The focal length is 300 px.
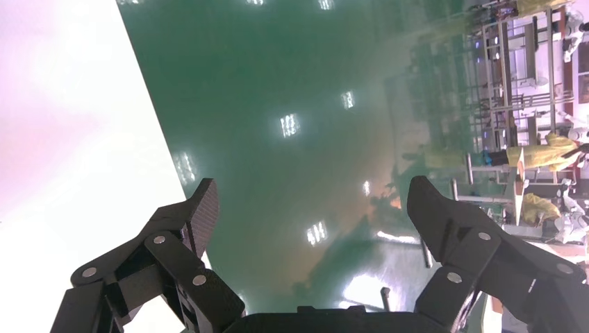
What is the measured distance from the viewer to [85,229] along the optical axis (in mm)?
291

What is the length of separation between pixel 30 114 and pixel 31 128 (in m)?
0.01

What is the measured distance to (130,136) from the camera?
32.8 centimetres

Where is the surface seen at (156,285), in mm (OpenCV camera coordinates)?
(-46, 38, 99)

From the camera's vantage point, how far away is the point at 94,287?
8.1 cm

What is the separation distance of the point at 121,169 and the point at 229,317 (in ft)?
0.99

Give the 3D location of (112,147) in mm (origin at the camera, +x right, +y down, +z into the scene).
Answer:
(-191, -23, 312)

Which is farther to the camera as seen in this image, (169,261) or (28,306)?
(28,306)

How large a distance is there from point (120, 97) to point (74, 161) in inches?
3.17

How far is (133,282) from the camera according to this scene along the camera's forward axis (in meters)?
0.09

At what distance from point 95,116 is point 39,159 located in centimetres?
6.2

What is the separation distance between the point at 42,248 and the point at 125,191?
84 millimetres

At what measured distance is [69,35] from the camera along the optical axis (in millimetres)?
284

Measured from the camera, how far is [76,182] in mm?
286

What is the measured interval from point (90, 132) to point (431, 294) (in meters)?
0.33

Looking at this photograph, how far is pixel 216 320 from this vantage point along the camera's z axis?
7.0cm

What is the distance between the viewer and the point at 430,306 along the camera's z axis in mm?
71

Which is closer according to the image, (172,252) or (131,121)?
(172,252)

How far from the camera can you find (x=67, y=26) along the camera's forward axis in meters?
0.28

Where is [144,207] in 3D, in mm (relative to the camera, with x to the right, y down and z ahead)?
(-170, 43, 339)

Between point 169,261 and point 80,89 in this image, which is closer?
point 169,261
